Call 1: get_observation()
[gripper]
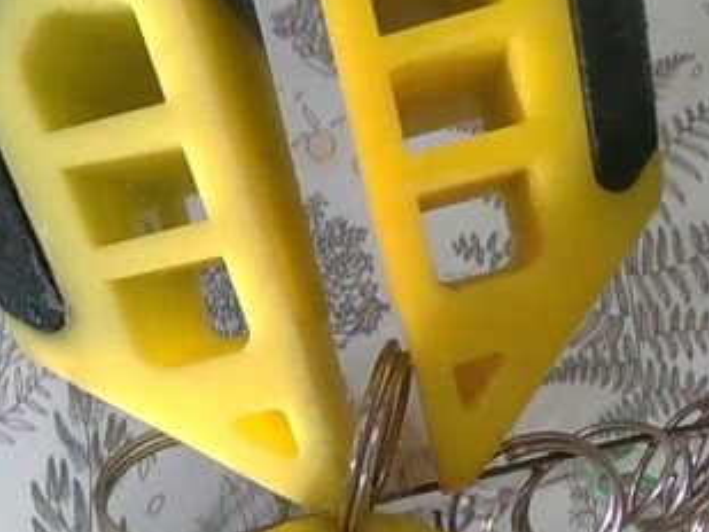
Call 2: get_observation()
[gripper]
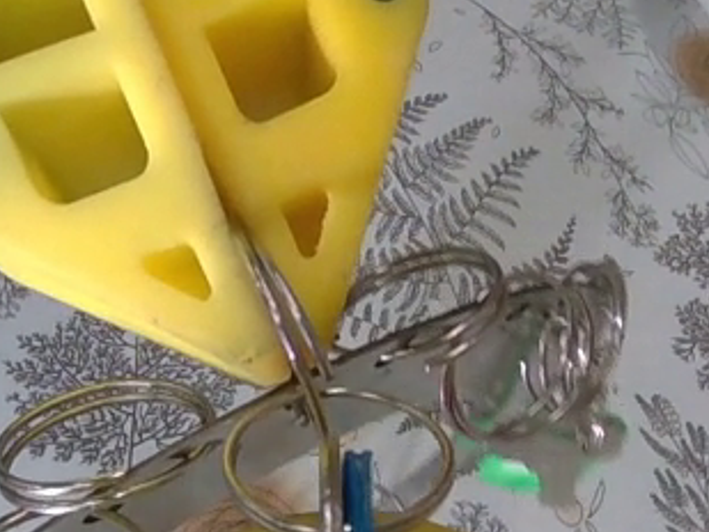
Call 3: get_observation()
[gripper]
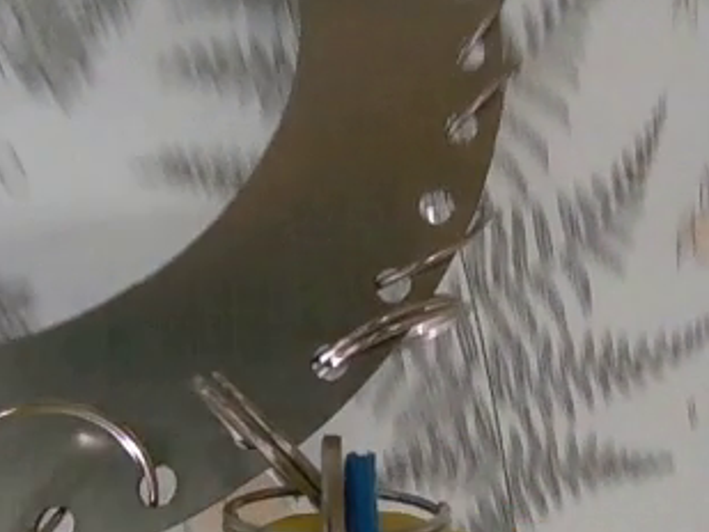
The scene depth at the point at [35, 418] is 140 millimeters.
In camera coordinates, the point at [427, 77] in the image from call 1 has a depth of 79 millimeters.
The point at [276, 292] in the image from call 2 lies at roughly 83 millimeters from the camera.
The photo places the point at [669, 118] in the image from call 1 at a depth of 277 millimeters.
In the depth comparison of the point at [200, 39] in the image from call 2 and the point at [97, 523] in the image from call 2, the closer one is the point at [200, 39] in the image from call 2.
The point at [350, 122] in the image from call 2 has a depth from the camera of 83 millimeters.
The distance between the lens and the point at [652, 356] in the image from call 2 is 276 millimeters.
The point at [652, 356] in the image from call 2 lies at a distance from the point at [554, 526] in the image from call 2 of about 64 millimeters.
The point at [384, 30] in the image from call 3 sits 158 millimeters from the camera.
